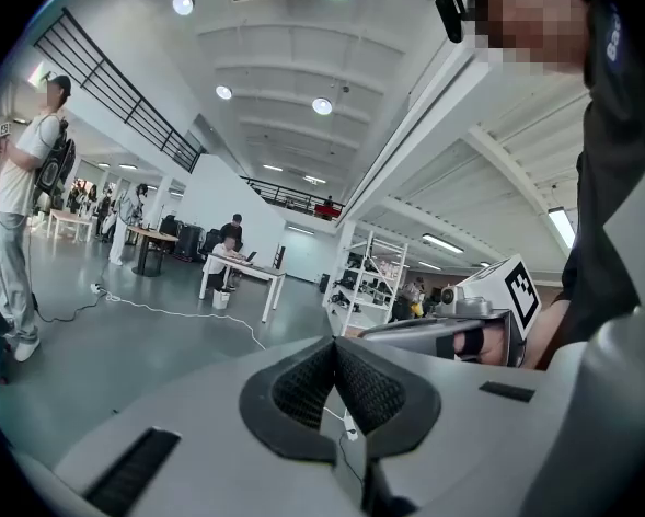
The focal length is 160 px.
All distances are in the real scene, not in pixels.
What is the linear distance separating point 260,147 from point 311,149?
2.85 m

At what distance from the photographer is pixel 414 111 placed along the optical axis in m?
1.10

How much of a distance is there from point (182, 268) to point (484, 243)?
734.4 centimetres

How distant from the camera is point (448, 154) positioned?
4.564 ft

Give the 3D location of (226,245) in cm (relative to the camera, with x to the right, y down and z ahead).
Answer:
(-174.3, -22.5, 278.0)

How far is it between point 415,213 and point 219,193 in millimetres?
5582

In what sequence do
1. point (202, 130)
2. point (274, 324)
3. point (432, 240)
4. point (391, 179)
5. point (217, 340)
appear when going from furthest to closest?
point (202, 130), point (432, 240), point (274, 324), point (391, 179), point (217, 340)

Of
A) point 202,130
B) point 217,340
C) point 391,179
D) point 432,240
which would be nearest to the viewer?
point 217,340

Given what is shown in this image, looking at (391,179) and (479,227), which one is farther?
(479,227)

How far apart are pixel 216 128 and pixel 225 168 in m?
2.20

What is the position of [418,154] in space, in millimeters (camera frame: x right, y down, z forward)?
(916, -1002, 1290)

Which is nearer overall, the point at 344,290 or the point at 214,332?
the point at 214,332

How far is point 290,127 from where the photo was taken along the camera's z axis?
5507 mm

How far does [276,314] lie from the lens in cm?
279.1

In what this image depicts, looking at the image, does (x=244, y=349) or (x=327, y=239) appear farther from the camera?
(x=327, y=239)

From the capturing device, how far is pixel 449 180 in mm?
1747

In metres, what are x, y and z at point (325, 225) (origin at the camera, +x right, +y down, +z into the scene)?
(0.123, -1.313, 6.404)

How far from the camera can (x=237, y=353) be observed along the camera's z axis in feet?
4.73

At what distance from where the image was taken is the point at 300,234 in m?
6.88

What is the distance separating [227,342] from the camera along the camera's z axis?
1557 millimetres

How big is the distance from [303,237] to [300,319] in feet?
14.64

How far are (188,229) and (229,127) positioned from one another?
4832mm

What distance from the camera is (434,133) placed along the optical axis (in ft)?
3.22
